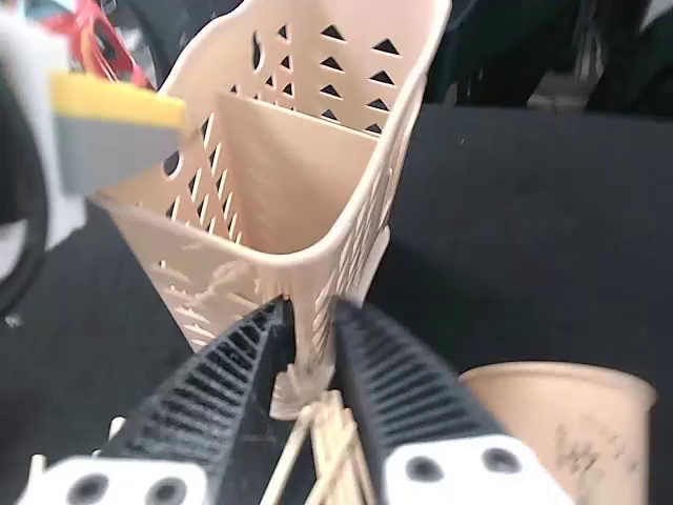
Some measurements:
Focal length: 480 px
Less than 0.3 metres between the lens and the spot at [518, 418]? (Y/N) Y
Which is nearest the camera out of the spot at [141, 358] and the spot at [625, 314]? the spot at [625, 314]
Distance from camera: which is greater, the spot at [22, 309] or the spot at [630, 297]? the spot at [22, 309]
I need the actual distance from the spot at [625, 314] to the spot at [141, 358], not the on-screen one. Use meters. Roughly is fine. 0.27 metres
In three-dimensional space, how far apart are the spot at [523, 182] and the spot at [518, 418]? Use meters. Roughly is fine. 0.17 metres
Give me the depth of the spot at [523, 182]. Use meters. Roughly is fine. 0.30 metres
